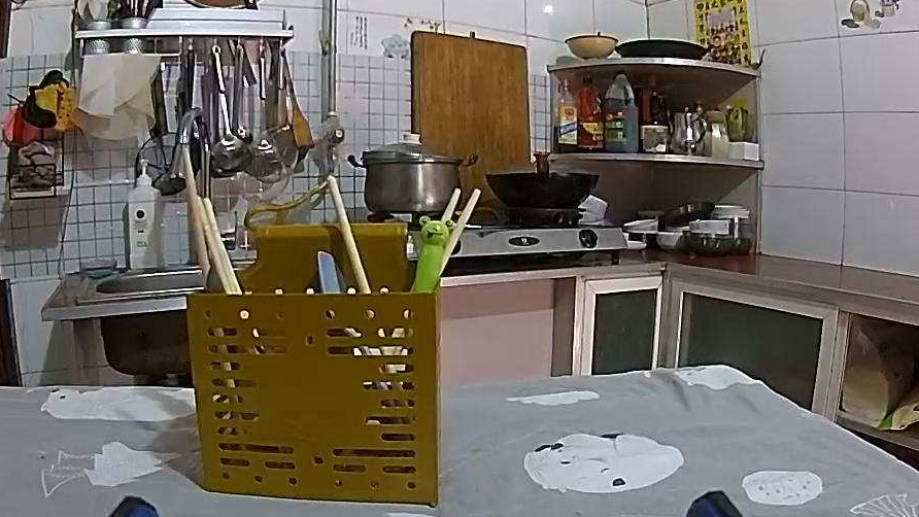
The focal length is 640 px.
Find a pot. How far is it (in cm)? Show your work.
Location: (408, 176)
Edges: (365, 195), (472, 155)
Size in the image = √((472 − 365)² + (195 − 155)²) = 114 px
Physical size ≈ 28.2 cm
Depth = focal length × physical size / size in the image = 640 × 28.2 / 114 = 158.3 cm
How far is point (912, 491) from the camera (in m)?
0.314
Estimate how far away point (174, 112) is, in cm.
151.1
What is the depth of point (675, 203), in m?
2.208
